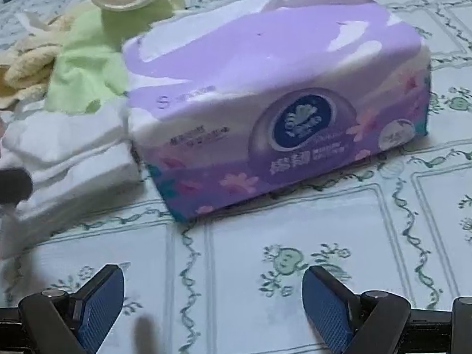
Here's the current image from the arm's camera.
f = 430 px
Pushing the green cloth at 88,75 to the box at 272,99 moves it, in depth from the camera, closer
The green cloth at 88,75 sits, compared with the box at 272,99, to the left in the photo.
